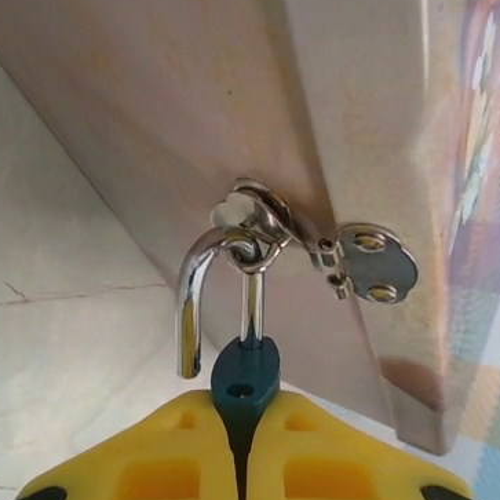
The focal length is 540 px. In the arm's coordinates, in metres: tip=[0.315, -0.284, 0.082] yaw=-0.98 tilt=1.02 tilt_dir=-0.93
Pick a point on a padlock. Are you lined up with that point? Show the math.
Padlock: pixel (245, 375)
Where the gripper would land if lowered straight down: (8, 324)
Error right in the picture ≈ 0.001 m
Error up in the picture ≈ 0.012 m (measured parallel to the ground, though from here the point appears below the landing spot)
Picture right, in the arm's axes = (cos(yaw), sin(yaw)) = (cos(-0.98), sin(-0.98)) = (0.557, -0.830)
Picture up, in the arm's axes = (-sin(yaw), cos(yaw)) = (0.830, 0.557)
Move = error right × picture right + error up × picture up = 0.001 × (0.557, -0.830) + 0.012 × (0.830, 0.557) = (0.011, 0.006) m
New position = tip + move = (0.315, -0.284) + (0.011, 0.006) = (0.326, -0.278) m
Distance to move = √(0.011² + 0.006²) = 0.013 m
Lined up (within 0.02 m)? 0.013 < 0.02, so yes
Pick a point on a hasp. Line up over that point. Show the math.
Hasp: pixel (356, 261)
Where the gripper would land if lowered straight down: (8, 324)
Error right in the picture ≈ 0.013 m
Error up in the picture ≈ 0.031 m
Picture right, in the arm's axes = (cos(yaw), sin(yaw)) = (cos(-0.98), sin(-0.98)) = (0.557, -0.830)
Picture up, in the arm's axes = (-sin(yaw), cos(yaw)) = (0.830, 0.557)
Move = error right × picture right + error up × picture up = 0.013 × (0.557, -0.830) + 0.031 × (0.830, 0.557) = (0.033, 0.006) m
New position = tip + move = (0.315, -0.284) + (0.033, 0.006) = (0.348, -0.278) m
Distance to move = √(0.033² + 0.006²) = 0.034 m
Already lined up (within 0.02 m)? 0.034 ≥ 0.02, so no
